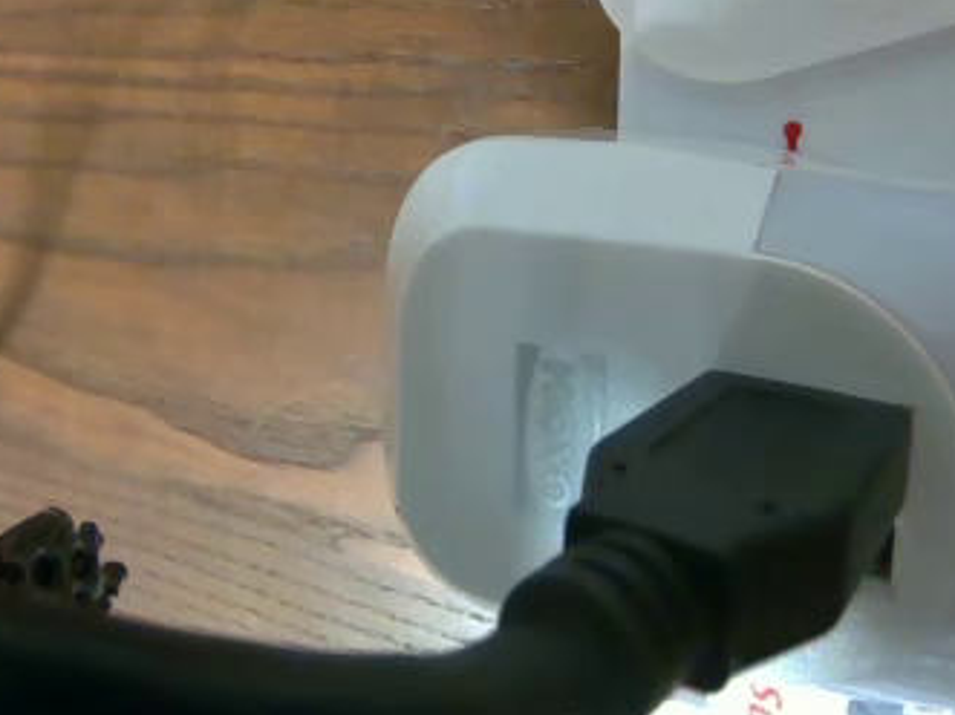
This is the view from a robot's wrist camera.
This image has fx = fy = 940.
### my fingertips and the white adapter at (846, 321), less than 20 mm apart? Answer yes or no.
No.

